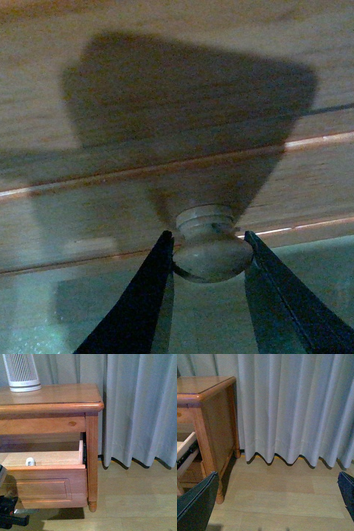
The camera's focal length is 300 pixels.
How far into the scene is point (41,260), counting from the camera? (Unit: cm) Leave out the unit. 12.3
What's the camera depth reading for the round drawer knob at (212,256)? (Unit: cm) Leave out the unit. 8.2
How far back from the lens is point (75,144)? (Unit: cm) Leave out the unit. 6.3
Need depth of point (165,268) from the camera. (Unit: cm) Leave out the unit. 7.5
If I drew a straight line from the round drawer knob at (212,256) to point (131,182), how long would it be? (Unit: cm) Leave out the unit. 3.0
How far is point (188,100) from where the picture was taken? (Unit: cm) Leave out the unit. 5.7
Camera-to-point (131,182) range? (Unit: cm) Leave out the unit. 7.6
Depth-wise, point (102,210) or point (226,141): which comes first? point (226,141)
